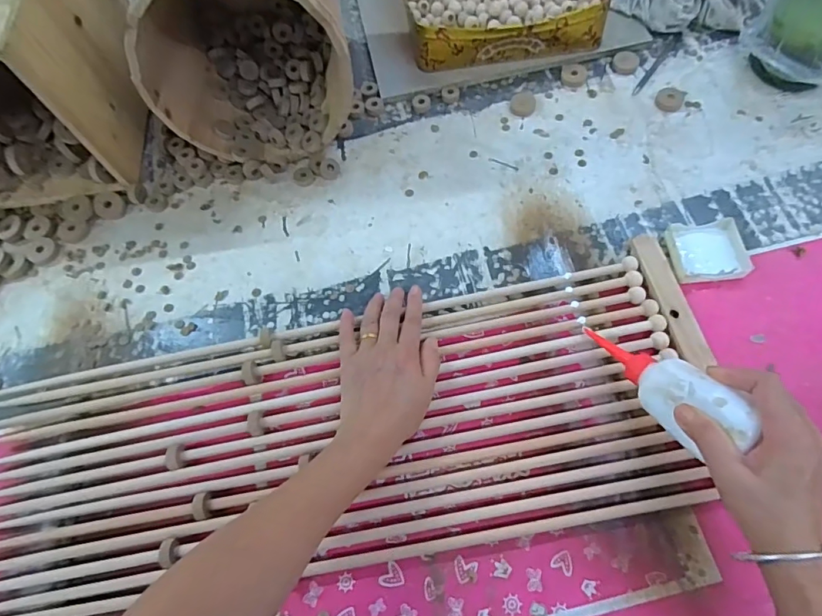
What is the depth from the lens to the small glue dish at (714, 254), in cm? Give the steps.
Edge pixels: (669, 257), (745, 246)
Physical span across the line of sight ~ 8.7 cm
Span in pixels = sqrt((745 - 669)**2 + (257 - 246)**2) = 77 px
Focal length ~ 470 px
Depth = focal length * physical span / span in pixels = 470 * 8.7 / 77 = 53.1 cm
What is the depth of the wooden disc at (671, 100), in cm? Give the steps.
Edge pixels: (654, 100), (685, 100)
Physical span across the line of sight ~ 4.2 cm
Span in pixels = 685 - 654 = 31 px
Depth = focal length * physical span / span in pixels = 470 * 4.2 / 31 = 63.7 cm
